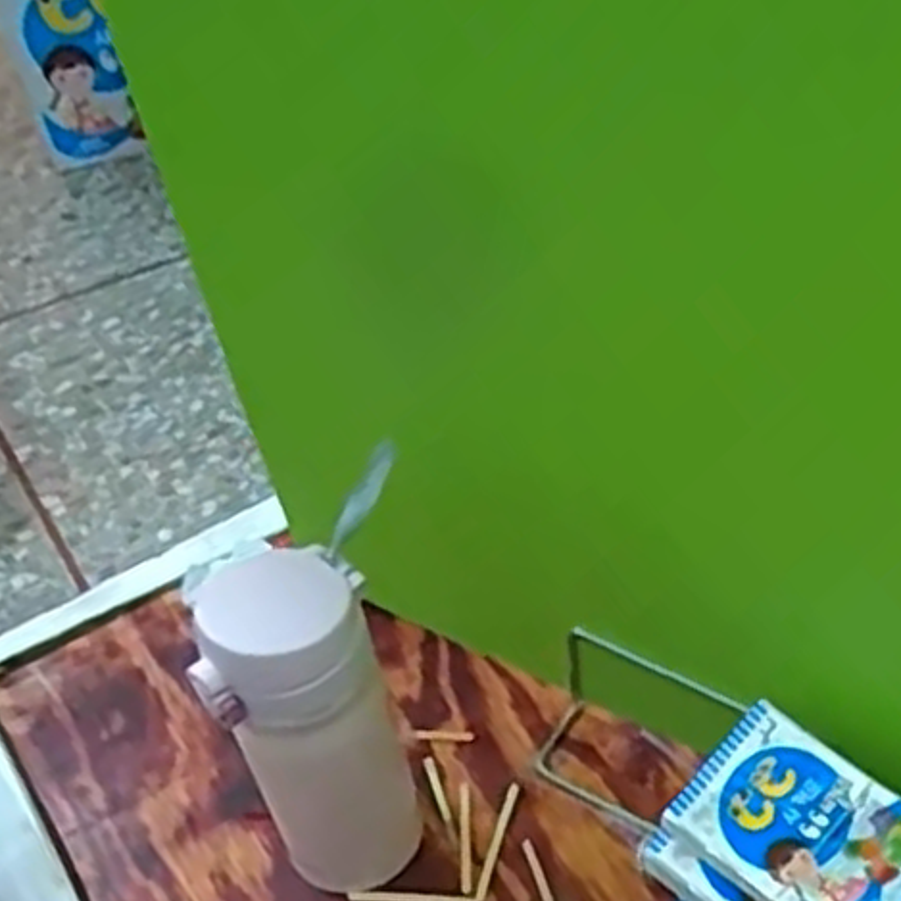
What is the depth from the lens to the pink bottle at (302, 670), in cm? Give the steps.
Opposite edges: (376, 449), (407, 865)
Real size across the line of sight ~ 19.3 cm
Size in pixels = sqrt((407 - 376)**2 + (865 - 449)**2) = 417 px
Focal length ~ 1250 px
Depth = focal length * real size / size in pixels = 1250 * 19.3 / 417 = 57.9 cm
